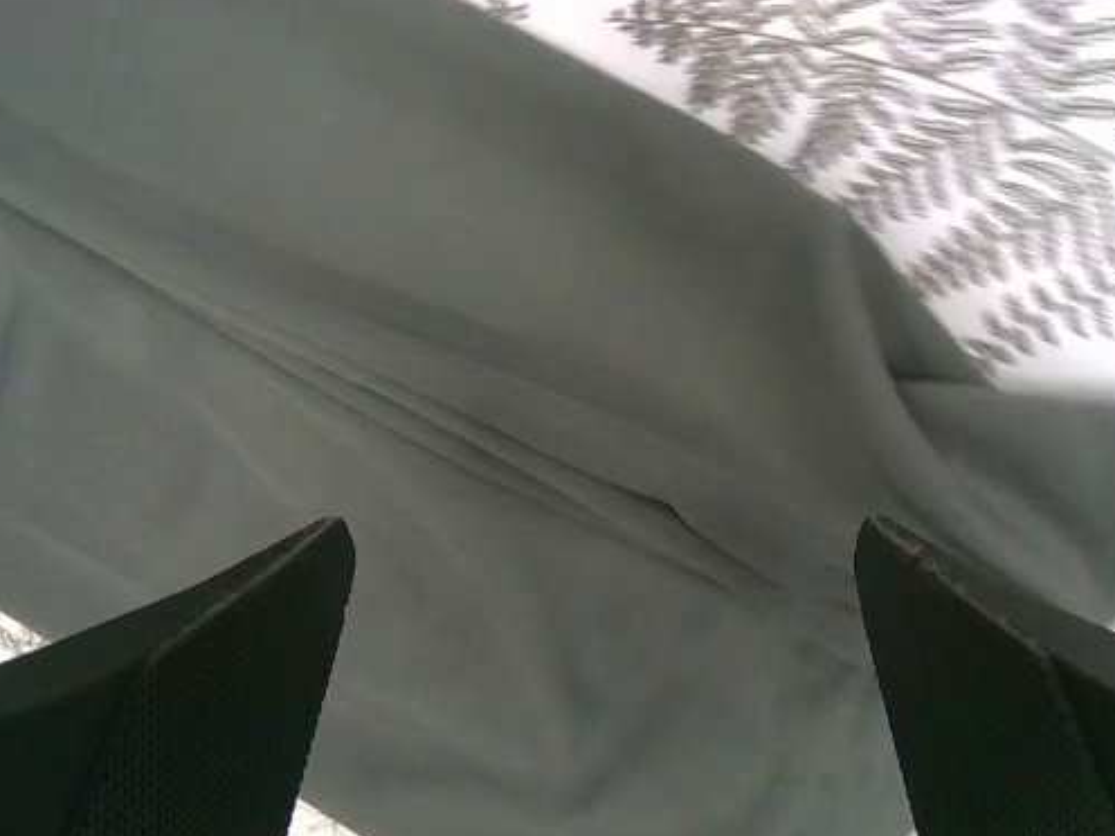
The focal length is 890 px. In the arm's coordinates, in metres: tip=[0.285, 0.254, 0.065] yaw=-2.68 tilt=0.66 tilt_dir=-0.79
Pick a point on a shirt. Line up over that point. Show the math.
Shirt: at (455, 437)
Spot straight below the gripper: (662, 447)
Gap right in the image ≈ -0.051 m
Gap up in the image ≈ -0.001 m
Image right, in the arm's axes = (cos(yaw), sin(yaw)) = (cos(-2.68), sin(-2.68)) = (-0.895, -0.445)
Image up, in the arm's axes = (-sin(yaw), cos(yaw)) = (0.445, -0.895)
Move = gap right × image right + gap up × image up = -0.051 × (-0.895, -0.445) + (-0.001) × (0.445, -0.895) = (0.045, 0.024) m
Goal = tip + move = (0.285, 0.254) + (0.045, 0.024) = (0.330, 0.278) m
Distance to move = √(0.045² + 0.024²) = 0.051 m
Already lined up (within 0.02 m)? 0.051 ≥ 0.02, so no
